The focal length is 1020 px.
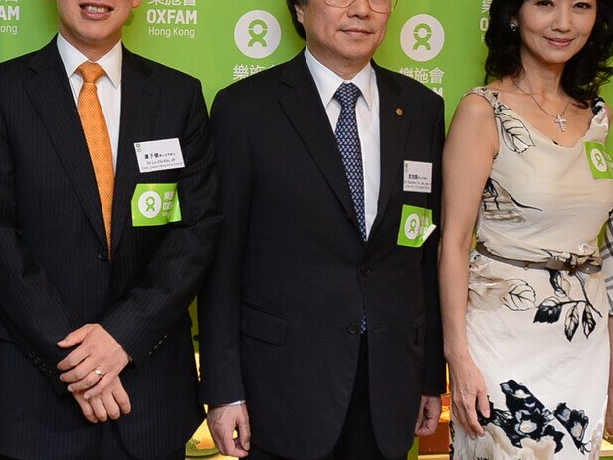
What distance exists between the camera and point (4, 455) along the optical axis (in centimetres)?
234

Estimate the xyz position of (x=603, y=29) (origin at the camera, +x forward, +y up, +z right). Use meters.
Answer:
(2.89, 0.55, 0.80)

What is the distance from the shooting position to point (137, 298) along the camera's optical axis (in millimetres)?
2315

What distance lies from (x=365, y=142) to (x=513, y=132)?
1.29ft

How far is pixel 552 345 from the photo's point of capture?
2754 mm

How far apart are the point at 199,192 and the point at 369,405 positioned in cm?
68

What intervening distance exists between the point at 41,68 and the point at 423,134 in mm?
992

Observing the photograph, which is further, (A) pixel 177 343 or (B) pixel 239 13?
(B) pixel 239 13

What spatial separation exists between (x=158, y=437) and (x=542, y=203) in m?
1.13

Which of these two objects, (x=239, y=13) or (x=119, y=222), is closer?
(x=119, y=222)

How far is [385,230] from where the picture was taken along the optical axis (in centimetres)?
256

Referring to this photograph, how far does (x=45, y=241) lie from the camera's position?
2.29m

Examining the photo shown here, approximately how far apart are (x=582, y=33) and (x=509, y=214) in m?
0.52

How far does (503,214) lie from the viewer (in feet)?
8.93

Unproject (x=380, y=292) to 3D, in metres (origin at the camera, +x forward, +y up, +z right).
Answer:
(2.57, -0.15, 0.17)

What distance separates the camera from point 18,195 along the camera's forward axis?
2.28m

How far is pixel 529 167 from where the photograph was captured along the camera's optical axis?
2.69 meters

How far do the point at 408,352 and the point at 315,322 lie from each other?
275 mm

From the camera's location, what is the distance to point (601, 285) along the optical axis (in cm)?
287

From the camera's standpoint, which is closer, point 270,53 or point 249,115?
point 249,115

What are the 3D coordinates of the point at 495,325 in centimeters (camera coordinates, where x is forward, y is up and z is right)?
(274, -24, 47)
